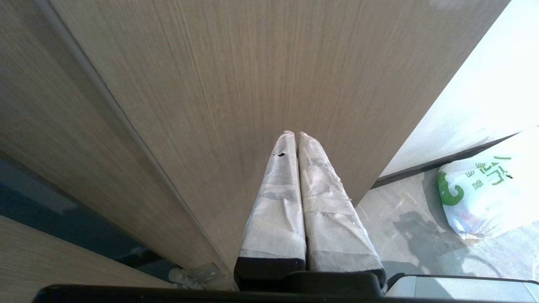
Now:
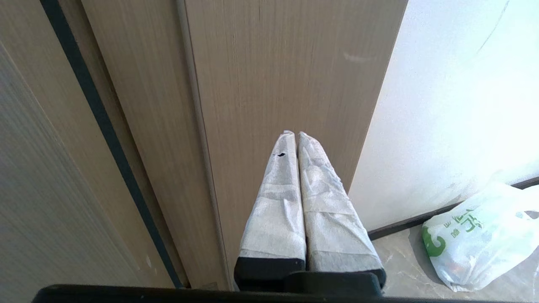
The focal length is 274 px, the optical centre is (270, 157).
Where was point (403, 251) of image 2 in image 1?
[415, 197]
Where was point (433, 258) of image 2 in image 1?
[446, 206]
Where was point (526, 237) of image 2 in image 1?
out of view
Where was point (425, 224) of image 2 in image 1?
[443, 169]
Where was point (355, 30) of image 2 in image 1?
out of view
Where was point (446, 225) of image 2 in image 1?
[468, 175]
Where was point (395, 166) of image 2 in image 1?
[425, 115]
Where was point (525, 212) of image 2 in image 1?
out of view
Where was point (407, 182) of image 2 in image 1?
[434, 129]
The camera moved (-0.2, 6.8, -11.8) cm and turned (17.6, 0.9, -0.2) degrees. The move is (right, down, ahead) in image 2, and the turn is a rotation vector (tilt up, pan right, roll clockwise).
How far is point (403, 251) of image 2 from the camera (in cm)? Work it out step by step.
Same point in image 1: (415, 197)
Lens distortion: small
With the camera's turn undone = (415, 197) rotated by (-17.6, -0.9, 0.2) degrees = (423, 290)
Parallax in y = 290 - 251 = 39 px
Pixels from centre = 290 - 157 = 133 px
Depth = (focal length × move down - pixels from centre × move ahead) / parallax = (274 × 6.8 - 133 × (-11.8)) / 39 = (1863.2 - (-1569.4)) / 39 = 3432.6 / 39 = 88.0 cm
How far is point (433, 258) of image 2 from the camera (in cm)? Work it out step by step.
Same point in image 1: (446, 206)
Lens distortion: small
With the camera's turn undone = (446, 206) rotated by (-17.6, -0.9, 0.2) degrees = (459, 301)
Parallax in y = 301 - 258 = 43 px
Pixels from centre = 301 - 157 = 144 px
Depth = (focal length × move down - pixels from centre × move ahead) / parallax = (274 × 6.8 - 144 × (-11.8)) / 43 = (1863.2 - (-1699.2)) / 43 = 3562.4 / 43 = 82.8 cm
